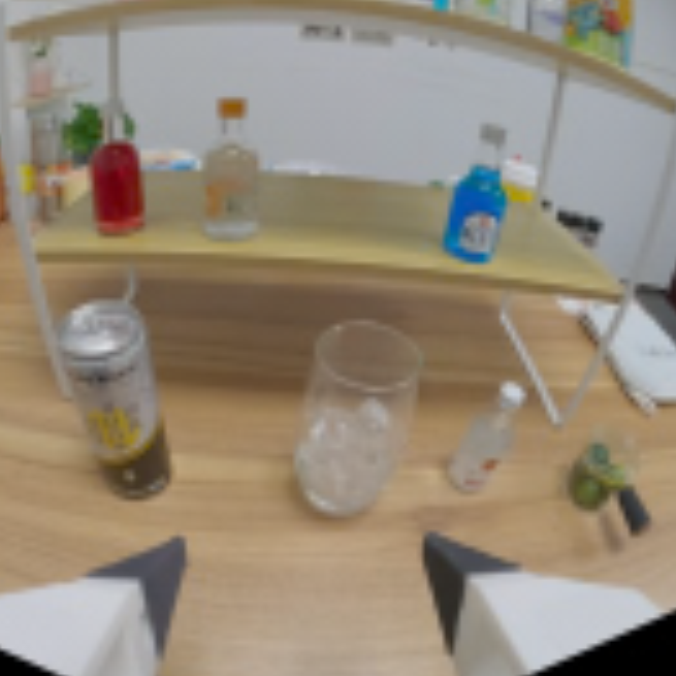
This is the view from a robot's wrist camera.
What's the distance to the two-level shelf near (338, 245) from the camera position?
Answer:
About 12.3 inches
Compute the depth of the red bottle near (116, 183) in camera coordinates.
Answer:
About 10.6 inches
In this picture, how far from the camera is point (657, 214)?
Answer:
About 10.7 inches
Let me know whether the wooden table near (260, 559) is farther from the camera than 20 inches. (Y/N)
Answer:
N
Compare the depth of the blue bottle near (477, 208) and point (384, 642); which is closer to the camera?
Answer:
Point (384, 642)
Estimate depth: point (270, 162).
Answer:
About 78.9 inches
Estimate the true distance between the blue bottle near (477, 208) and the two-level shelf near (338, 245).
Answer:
About 4.0 inches
